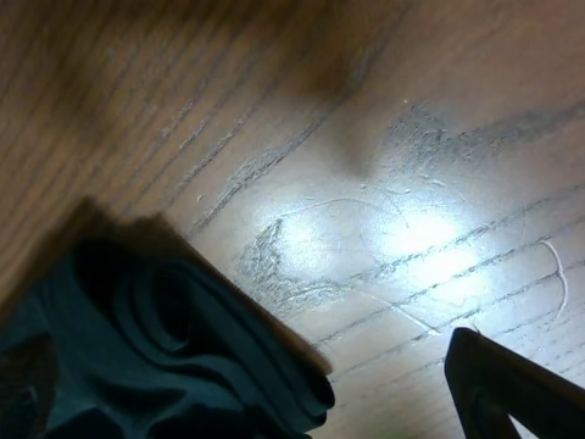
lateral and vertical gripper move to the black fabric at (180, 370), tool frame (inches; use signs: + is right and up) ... [-1.1, -2.2]
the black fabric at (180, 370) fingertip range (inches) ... 3.2
